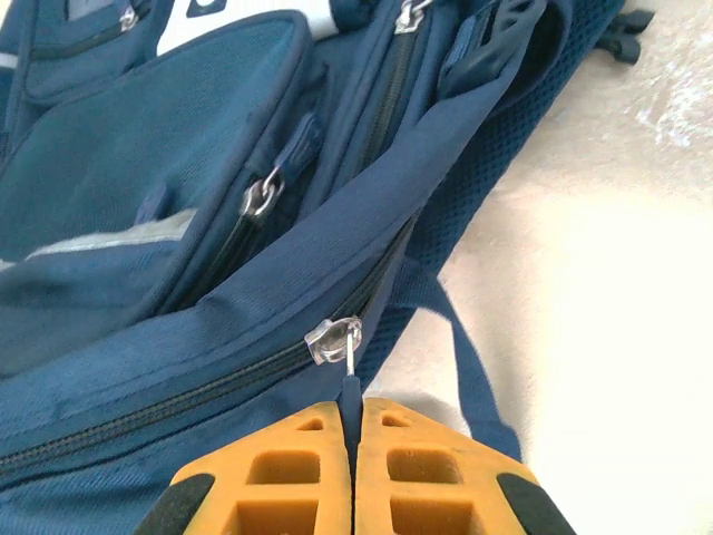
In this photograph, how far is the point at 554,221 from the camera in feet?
0.733

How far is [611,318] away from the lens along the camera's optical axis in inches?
8.31

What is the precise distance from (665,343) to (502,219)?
96mm

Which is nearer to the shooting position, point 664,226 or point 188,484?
point 188,484

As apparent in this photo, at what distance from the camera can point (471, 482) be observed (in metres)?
0.062

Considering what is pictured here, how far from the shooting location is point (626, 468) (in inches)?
8.03

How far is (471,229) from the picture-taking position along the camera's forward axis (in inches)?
9.39

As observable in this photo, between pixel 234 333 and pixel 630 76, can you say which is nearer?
pixel 234 333

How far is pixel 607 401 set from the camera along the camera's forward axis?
0.686 feet

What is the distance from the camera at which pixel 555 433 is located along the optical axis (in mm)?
216

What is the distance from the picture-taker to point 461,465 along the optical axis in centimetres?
6.6

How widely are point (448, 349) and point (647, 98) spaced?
0.526 ft

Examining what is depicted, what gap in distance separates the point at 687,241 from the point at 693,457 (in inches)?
3.88

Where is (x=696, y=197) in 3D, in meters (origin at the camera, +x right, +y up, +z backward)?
(0.159, 0.032, -0.202)

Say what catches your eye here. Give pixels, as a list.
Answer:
- clear slider (334, 341)

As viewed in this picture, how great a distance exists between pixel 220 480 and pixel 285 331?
0.050 metres

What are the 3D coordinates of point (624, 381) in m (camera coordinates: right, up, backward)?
(0.128, -0.055, -0.207)

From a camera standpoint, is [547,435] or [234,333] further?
[547,435]
